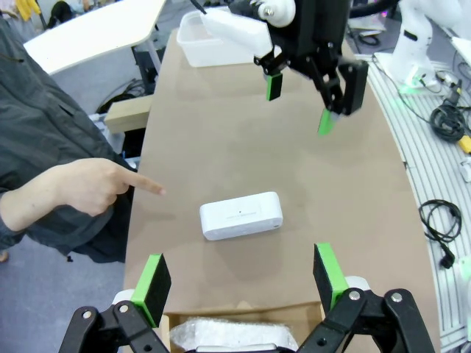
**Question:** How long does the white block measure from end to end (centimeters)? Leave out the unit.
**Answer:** 13.3

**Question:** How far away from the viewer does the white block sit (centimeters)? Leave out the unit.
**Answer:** 42.7

